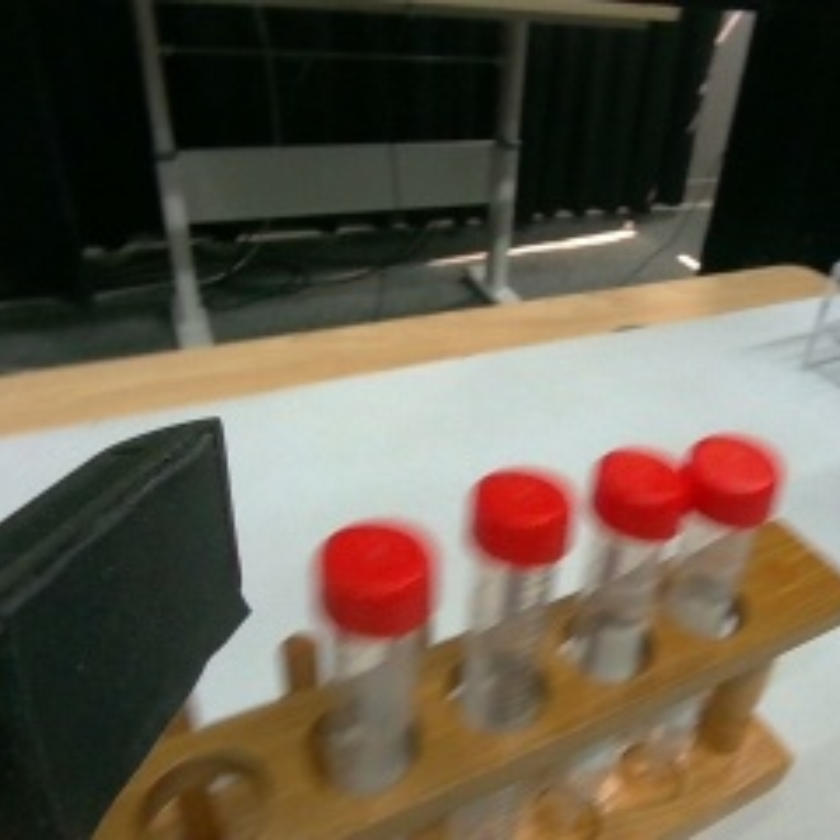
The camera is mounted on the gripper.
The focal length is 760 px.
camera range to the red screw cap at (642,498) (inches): 6.0
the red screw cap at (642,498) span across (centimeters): 1.9
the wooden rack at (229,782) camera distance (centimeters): 14.9
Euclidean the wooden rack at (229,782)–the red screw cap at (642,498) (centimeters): 9.9
